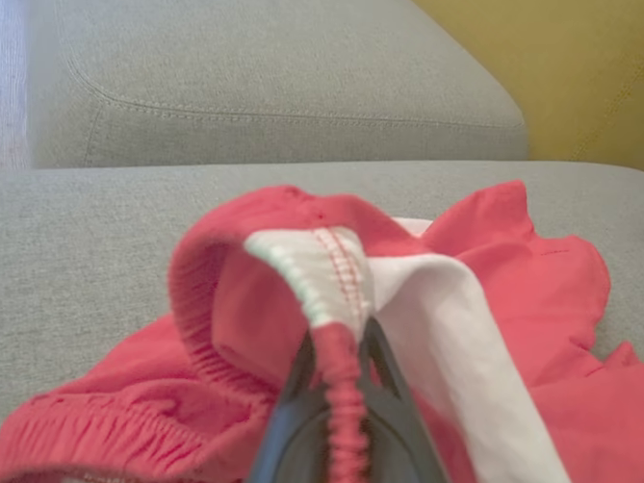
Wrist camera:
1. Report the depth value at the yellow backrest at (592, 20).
58.7 cm from the camera.
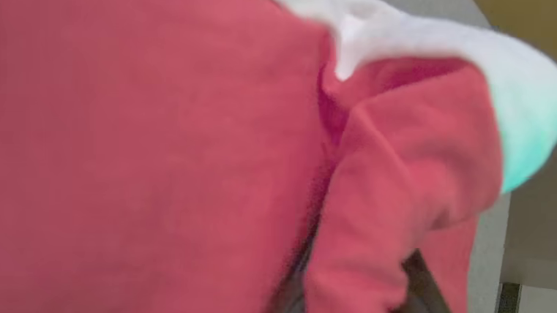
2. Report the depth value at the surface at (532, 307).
59.6 cm from the camera.
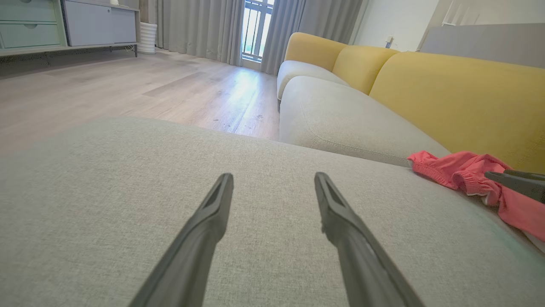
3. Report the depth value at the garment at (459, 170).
36.3 cm from the camera.
